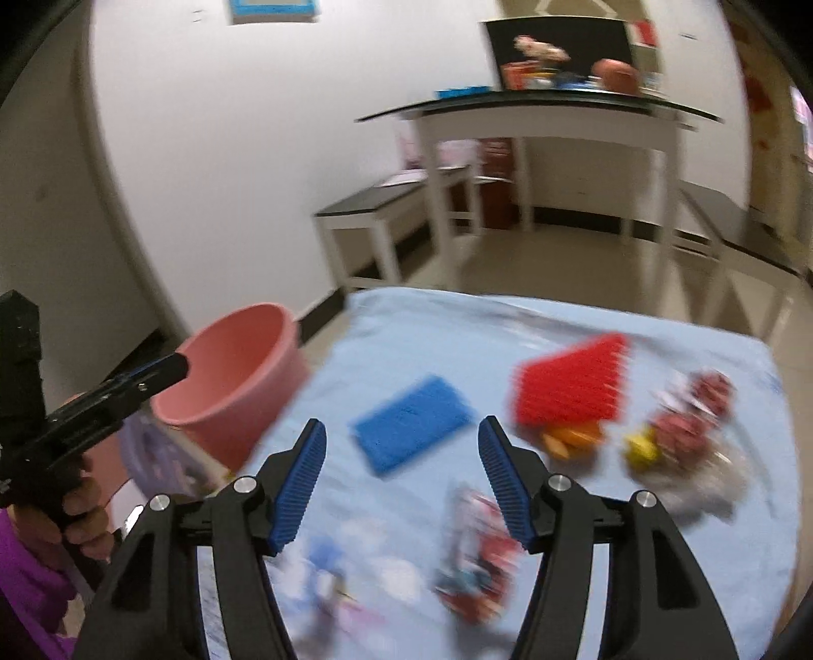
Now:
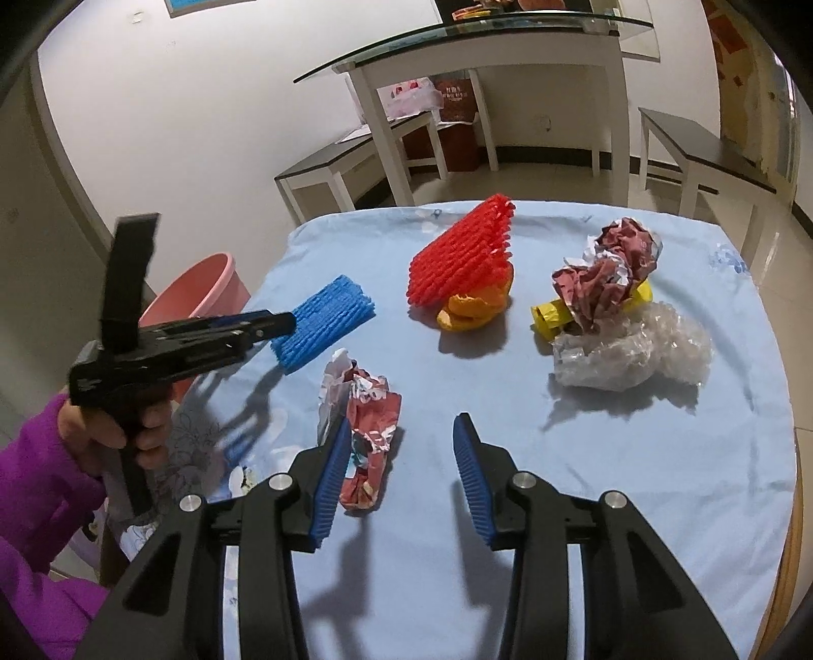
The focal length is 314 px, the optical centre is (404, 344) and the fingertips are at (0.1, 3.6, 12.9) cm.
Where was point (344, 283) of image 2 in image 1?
[441, 385]
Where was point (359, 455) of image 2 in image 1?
[484, 576]
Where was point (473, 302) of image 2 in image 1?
[585, 436]
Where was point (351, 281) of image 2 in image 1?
[446, 382]
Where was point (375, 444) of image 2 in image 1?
[504, 570]
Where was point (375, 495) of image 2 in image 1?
[502, 613]
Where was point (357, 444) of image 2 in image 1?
[480, 566]
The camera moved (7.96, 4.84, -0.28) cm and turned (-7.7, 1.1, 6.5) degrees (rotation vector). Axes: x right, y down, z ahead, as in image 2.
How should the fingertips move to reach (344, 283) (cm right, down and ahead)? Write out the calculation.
Match in image 1: (441, 385)
Lens distortion: small
Without the rotation = (441, 385) rotated by (7.7, -1.1, -6.5) degrees = (437, 339)
Parallax in x = 437 − 344 = 93 px
Pixels from centre = 437 − 404 = 33 px
Depth = (focal length × move right − pixels from centre × move ahead) / parallax = (314 × 7.96 − 33 × (-0.28)) / 93 = (2499.44 − (-9.24)) / 93 = 2508.68 / 93 = 27.0 cm
Right of the camera ≈ -5.3 cm
Down from the camera ≈ -5.4 cm
Offset = (right, down, depth) − fingertips = (-5.3, -5.4, 27.0) − (0.1, 3.6, 12.9) = (-5.4, -9.0, 14.1) cm
Is that point where the fingertips would close? no
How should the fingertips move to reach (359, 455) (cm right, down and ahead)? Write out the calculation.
Match in image 1: (484, 576)
Lens distortion: too large to triangulate
Depth by eye ≈ 15.0 cm
Right of the camera ≈ -2.3 cm
Down from the camera ≈ 5.6 cm
Offset = (right, down, depth) − fingertips = (-2.3, 5.6, 15.0) − (0.1, 3.6, 12.9) = (-2.4, 2.0, 2.1) cm
Is that point where the fingertips would close? no
